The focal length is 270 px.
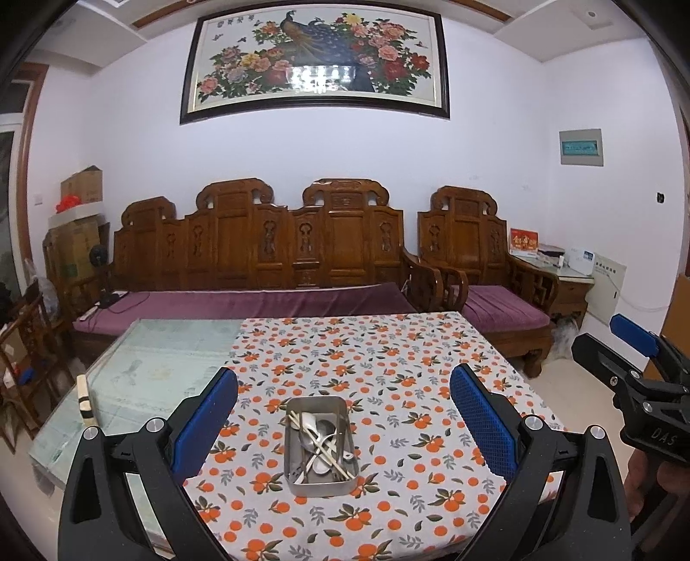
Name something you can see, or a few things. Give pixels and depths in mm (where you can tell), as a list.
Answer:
- glass-topped table (173,358)
- carved wooden sofa (259,246): 1532 mm
- orange-patterned tablecloth (388,367): 701 mm
- rectangular metal tray (298,486): 328 mm

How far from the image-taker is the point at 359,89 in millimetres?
1302

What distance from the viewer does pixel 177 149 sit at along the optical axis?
4.369 feet

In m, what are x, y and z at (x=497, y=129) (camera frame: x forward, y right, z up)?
(1.422, 1.115, 1.194)

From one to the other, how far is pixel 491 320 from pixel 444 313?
325 mm

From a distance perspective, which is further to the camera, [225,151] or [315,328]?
[225,151]

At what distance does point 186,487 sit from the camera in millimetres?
318

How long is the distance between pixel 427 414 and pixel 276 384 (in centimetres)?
37.2

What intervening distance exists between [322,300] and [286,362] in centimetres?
69.1

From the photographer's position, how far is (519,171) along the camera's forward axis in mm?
1526

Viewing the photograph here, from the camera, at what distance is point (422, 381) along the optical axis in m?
0.639

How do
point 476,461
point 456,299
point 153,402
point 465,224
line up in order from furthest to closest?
point 465,224 > point 456,299 > point 153,402 > point 476,461

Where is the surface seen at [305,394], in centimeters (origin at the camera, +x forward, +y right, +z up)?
(59.4, -9.3, -24.0)

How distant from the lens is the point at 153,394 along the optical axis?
1.751 ft

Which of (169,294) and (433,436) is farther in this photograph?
(169,294)

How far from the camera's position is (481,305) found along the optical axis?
1.272 m

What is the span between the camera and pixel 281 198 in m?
1.528

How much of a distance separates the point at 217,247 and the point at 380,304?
1.047 m
